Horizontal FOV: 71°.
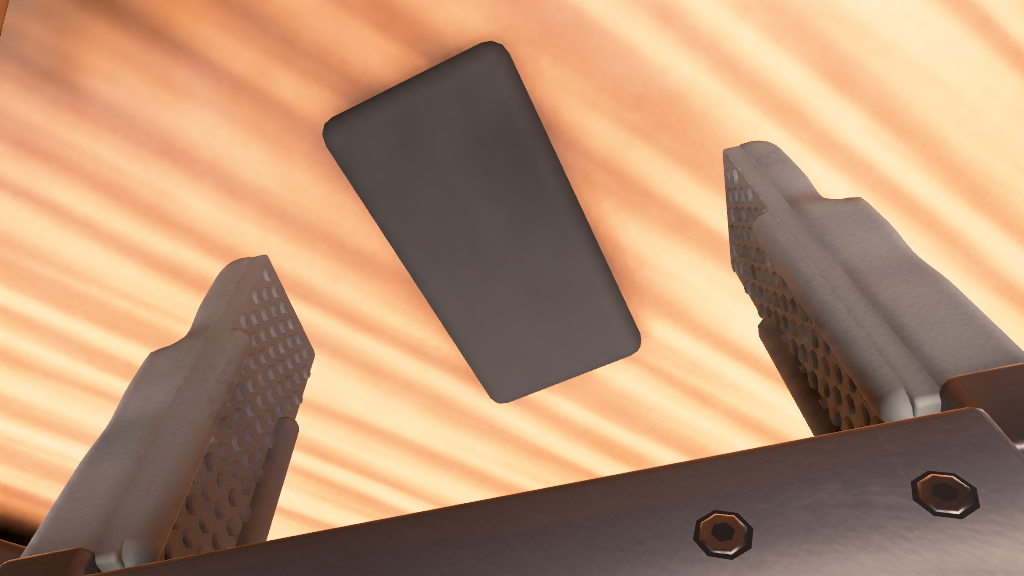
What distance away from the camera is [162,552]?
9.6 centimetres

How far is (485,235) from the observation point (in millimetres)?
223

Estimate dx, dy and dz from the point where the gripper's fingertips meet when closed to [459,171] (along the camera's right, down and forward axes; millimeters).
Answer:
(-14, -28, 58)

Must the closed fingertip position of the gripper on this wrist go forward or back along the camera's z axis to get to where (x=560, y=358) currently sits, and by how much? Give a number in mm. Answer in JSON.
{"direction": "forward", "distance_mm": 97}

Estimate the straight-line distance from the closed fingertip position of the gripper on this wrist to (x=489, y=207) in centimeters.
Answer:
6.7

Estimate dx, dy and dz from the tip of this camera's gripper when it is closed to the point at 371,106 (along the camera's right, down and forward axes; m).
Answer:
(-0.038, -0.045, 0.049)

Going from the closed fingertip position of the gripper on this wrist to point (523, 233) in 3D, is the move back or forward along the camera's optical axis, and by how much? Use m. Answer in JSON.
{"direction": "forward", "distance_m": 0.070}

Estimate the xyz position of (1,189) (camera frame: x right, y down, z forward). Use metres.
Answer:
(-0.158, -0.030, 0.221)

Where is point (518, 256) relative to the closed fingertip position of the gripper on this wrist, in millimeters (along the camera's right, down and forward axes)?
(4, -4, 74)

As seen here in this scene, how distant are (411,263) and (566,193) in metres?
0.054

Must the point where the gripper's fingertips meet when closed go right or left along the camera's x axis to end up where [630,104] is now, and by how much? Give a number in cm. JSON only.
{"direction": "right", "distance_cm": 3.7}

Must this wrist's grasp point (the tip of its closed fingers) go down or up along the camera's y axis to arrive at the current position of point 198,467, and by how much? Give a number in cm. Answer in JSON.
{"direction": "down", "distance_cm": 3.3}

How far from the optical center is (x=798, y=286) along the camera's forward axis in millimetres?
103

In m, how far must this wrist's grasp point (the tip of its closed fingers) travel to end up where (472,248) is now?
0.073

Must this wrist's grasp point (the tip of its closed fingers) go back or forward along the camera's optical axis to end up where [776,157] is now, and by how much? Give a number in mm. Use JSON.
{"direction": "back", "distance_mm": 22}

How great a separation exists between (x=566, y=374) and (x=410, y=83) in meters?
0.114

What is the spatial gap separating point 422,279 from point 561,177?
55 millimetres

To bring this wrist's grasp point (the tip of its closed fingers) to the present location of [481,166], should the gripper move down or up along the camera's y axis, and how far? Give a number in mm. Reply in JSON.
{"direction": "up", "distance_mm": 29}

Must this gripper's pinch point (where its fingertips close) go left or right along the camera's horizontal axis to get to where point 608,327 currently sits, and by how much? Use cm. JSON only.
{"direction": "right", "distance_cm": 3.5}

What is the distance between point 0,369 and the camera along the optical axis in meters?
0.258
